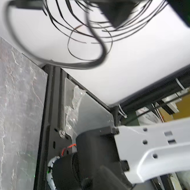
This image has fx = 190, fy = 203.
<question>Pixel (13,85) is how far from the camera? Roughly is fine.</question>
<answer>Approximately 407 millimetres</answer>
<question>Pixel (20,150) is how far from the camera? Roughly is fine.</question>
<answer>Approximately 358 millimetres</answer>
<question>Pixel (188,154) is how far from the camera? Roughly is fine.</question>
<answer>Approximately 310 millimetres</answer>
